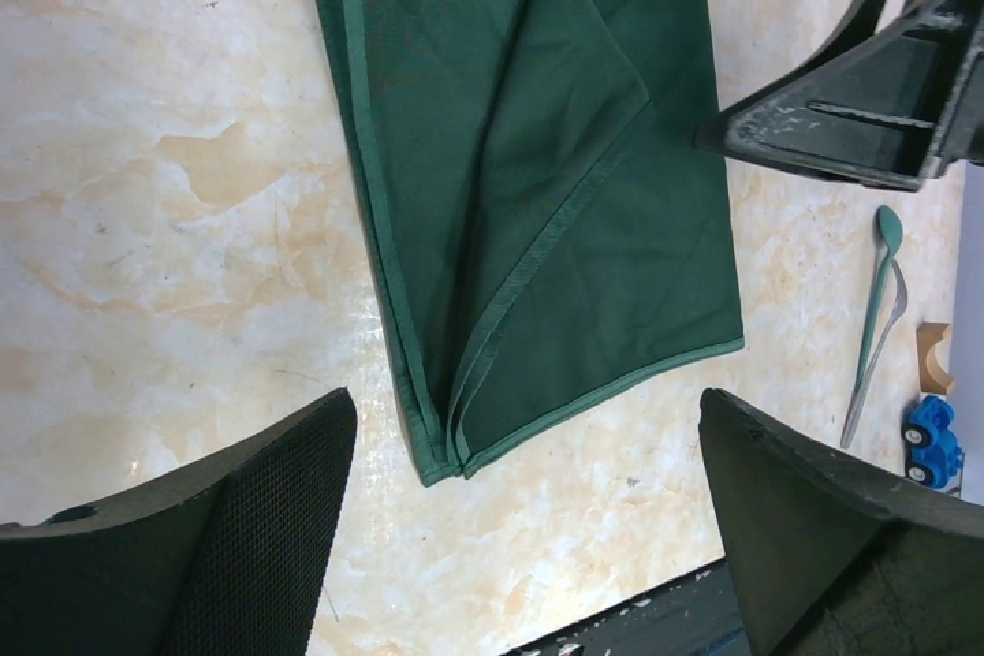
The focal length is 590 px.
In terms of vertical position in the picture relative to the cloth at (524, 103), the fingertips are further down.
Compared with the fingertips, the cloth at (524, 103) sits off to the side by 0.2cm left.
